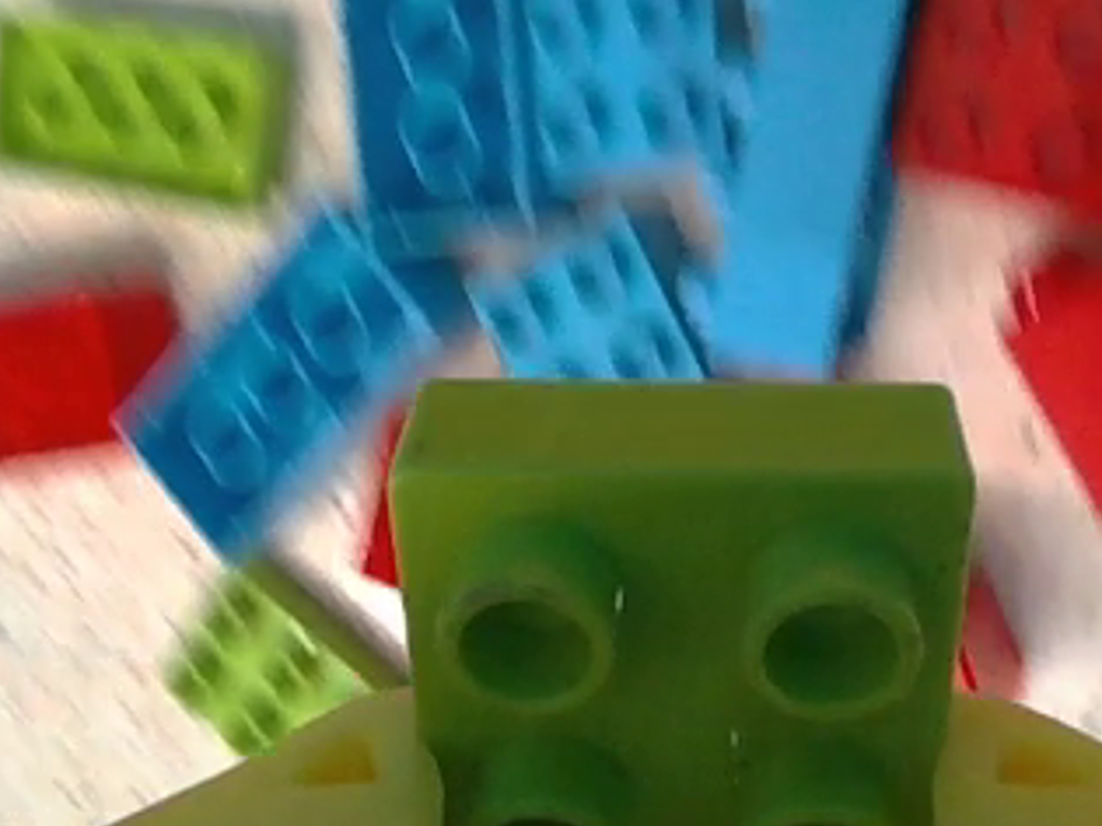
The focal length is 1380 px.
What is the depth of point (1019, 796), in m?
0.075
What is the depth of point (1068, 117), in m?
0.193
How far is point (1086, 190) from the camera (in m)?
0.194
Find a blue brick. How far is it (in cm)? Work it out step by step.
Position in the image: (243, 425)
Edge pixels: (235, 312), (362, 433)
Size in the image = √((362 − 235)² + (433 − 312)²) = 175 px
Real size ≈ 3.1 cm
Depth = focal length × real size ÷ size in the image = 1380 × 3.1 ÷ 175 = 24.4 cm
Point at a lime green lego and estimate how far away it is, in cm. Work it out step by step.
Position in the image: (687, 593)
Edge pixels: (422, 727), (943, 732)
Size in the image = √((943 − 422)² + (732 − 727)²) = 521 px
Real size ≈ 3.0 cm
Depth = focal length × real size ÷ size in the image = 1380 × 3.0 ÷ 521 = 7.9 cm
